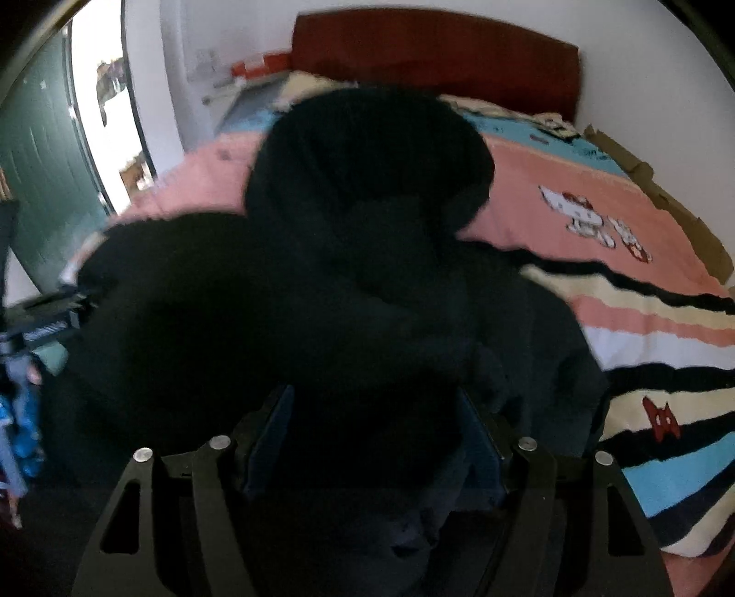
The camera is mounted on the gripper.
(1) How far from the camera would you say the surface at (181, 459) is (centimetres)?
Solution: 6.5
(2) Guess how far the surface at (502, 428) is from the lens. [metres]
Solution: 0.082
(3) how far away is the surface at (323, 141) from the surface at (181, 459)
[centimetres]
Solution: 38.4
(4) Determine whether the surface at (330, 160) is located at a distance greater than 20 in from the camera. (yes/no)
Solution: no
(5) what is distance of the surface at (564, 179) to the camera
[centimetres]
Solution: 53.9
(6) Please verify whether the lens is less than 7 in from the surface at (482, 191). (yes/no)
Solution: no
